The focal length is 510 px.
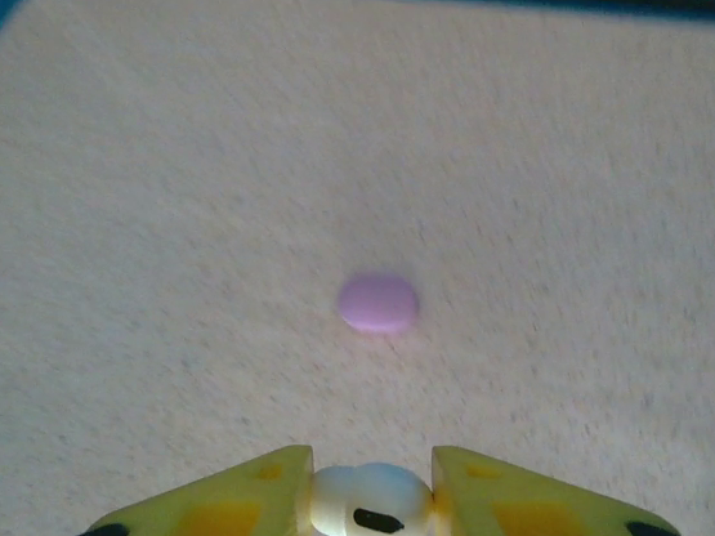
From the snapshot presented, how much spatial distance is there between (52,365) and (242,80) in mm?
326

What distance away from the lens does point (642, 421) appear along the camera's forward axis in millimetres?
322

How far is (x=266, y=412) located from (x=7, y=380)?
0.792 ft

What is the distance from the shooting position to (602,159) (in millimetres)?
407

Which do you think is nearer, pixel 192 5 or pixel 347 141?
pixel 347 141

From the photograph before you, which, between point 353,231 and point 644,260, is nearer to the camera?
point 644,260

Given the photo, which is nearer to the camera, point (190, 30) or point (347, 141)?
point (347, 141)

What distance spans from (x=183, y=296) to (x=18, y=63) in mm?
418

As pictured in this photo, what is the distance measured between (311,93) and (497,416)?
34.6 cm

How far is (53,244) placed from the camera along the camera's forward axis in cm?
48.6

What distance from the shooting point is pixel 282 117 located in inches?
19.44

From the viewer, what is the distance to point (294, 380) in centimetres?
38.1

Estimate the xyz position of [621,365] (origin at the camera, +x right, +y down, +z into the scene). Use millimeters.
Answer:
(181, 67, 339)

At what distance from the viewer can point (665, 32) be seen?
1.467 ft

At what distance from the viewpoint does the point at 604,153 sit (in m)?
0.409

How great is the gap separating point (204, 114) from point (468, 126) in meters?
0.265

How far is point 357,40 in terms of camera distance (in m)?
0.518

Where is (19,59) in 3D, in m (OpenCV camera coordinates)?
(-0.408, -0.251, 0.619)

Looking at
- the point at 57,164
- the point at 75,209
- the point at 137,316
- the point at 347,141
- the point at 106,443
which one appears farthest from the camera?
the point at 57,164

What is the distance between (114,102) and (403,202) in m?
0.351

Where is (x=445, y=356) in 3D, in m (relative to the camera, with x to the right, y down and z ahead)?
(0.064, 0.065, 0.366)

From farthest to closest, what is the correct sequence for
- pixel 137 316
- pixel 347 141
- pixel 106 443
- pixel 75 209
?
pixel 75 209 > pixel 347 141 > pixel 137 316 > pixel 106 443

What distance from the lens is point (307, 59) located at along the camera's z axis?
20.50 inches
